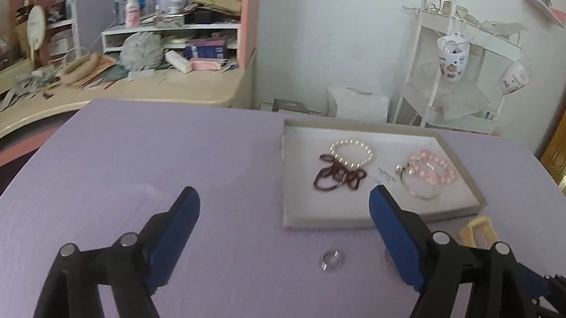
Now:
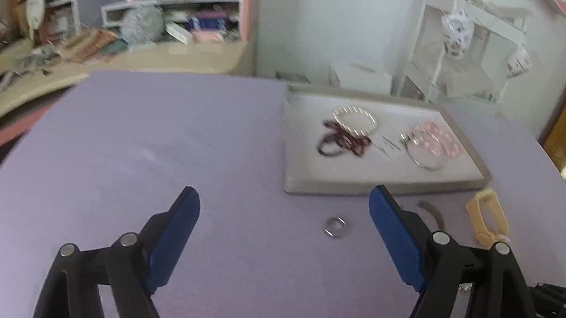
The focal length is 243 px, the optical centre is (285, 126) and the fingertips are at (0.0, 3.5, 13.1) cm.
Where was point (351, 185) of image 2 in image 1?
[346, 220]
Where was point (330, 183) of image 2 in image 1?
[326, 218]
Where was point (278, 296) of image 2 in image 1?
out of view
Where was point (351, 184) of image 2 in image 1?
[346, 219]
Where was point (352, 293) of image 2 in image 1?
out of view
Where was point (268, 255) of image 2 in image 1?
[265, 289]
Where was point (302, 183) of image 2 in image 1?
[298, 219]
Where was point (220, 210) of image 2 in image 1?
[218, 246]
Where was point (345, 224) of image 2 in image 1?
[340, 258]
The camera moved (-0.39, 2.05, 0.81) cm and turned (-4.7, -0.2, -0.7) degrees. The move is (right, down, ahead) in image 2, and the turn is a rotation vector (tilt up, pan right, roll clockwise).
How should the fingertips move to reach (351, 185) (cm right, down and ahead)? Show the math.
Match in image 1: (346, 220)
Lens distortion: too large to triangulate
Estimated depth ≈ 23.6 cm
Right of the camera ≈ 6.7 cm
Down from the camera ≈ 6.0 cm
From the fingertips = (right, down, depth) - fingertips = (6.7, 6.0, 23.6) - (0.0, 3.5, 13.1) = (6.7, 2.5, 10.5) cm
Between the fingers? no
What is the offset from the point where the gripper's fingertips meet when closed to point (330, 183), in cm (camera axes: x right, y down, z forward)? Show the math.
Match in image 1: (326, 218)
Lens distortion: too large to triangulate
Estimated depth ≈ 23.3 cm
Right of the camera ≈ 4.5 cm
Down from the camera ≈ 5.6 cm
From the fingertips = (right, down, depth) - fingertips = (4.5, 5.6, 23.3) - (0.0, 3.5, 13.1) = (4.5, 2.1, 10.2) cm
Between the fingers? no
